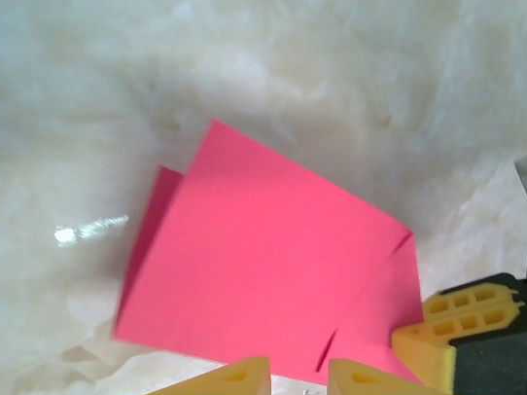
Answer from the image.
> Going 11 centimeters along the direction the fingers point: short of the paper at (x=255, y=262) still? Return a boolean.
false
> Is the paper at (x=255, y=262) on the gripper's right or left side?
left
